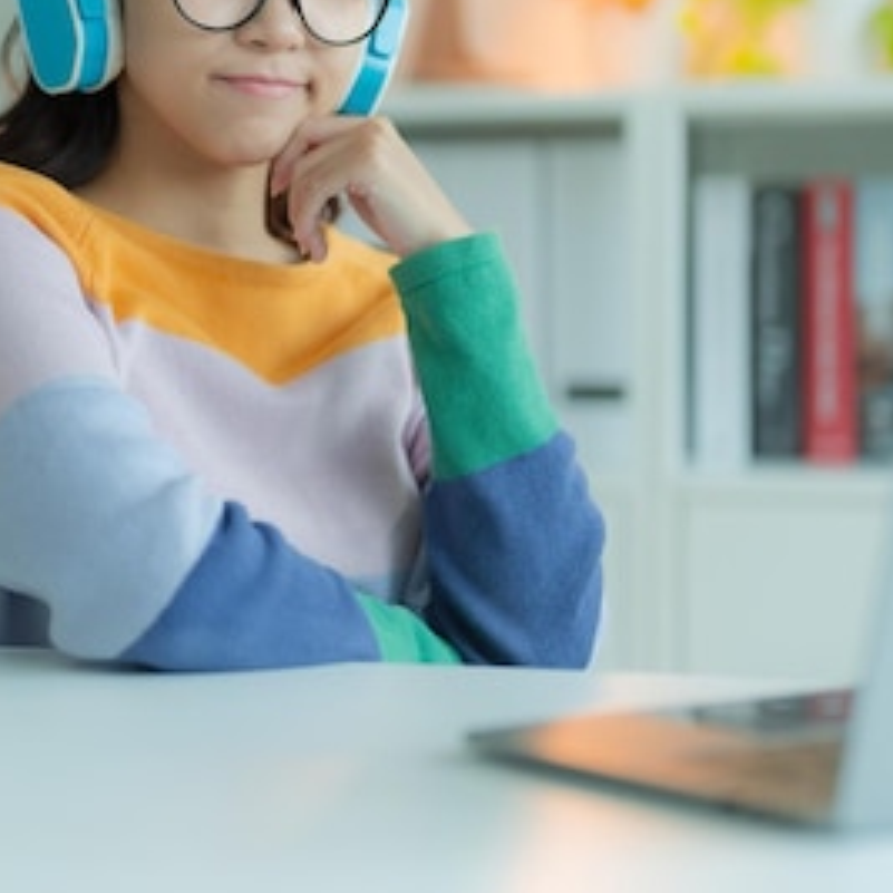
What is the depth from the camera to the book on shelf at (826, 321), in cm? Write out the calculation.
Edge pixels: (826, 178), (830, 464)
True size parallel to the image plane ~ 32.7 cm
Apparent size = sqrt((830 - 826)**2 + (464 - 178)**2) = 286 px
Focal length ~ 2410 px
Distance from the camera = focal length * true size / apparent size = 2410 * 32.7 / 286 = 275.5 cm
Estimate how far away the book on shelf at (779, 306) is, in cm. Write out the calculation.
Edge pixels: (775, 185), (777, 459)
True size parallel to the image plane ~ 31.6 cm
Apparent size = sqrt((777 - 775)**2 + (459 - 185)**2) = 274 px
Distance from the camera = focal length * true size / apparent size = 2410 * 31.6 / 274 = 277.9 cm
